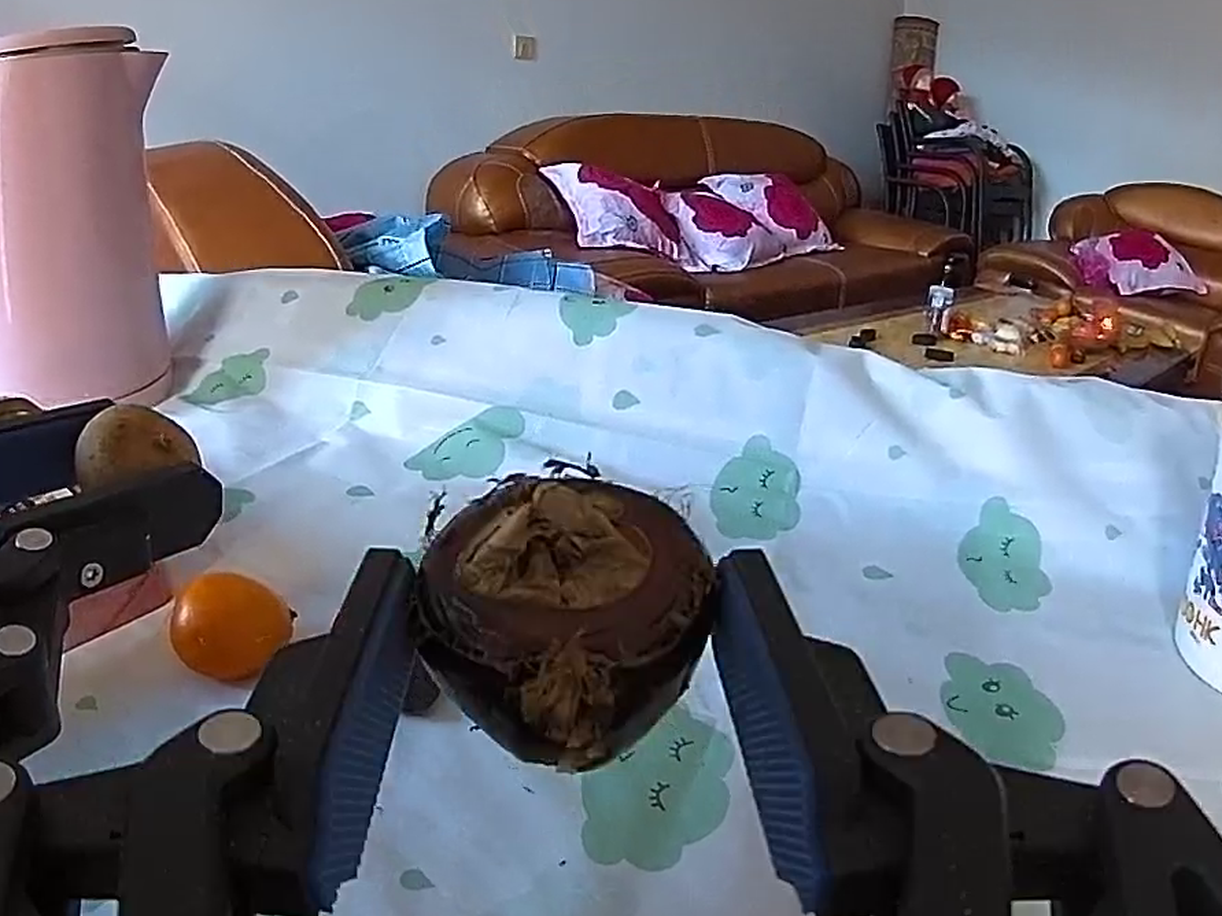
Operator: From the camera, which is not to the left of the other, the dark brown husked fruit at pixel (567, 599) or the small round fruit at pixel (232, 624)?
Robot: the dark brown husked fruit
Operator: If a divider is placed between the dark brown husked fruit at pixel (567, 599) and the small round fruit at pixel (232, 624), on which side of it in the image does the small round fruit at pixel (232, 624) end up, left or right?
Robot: left
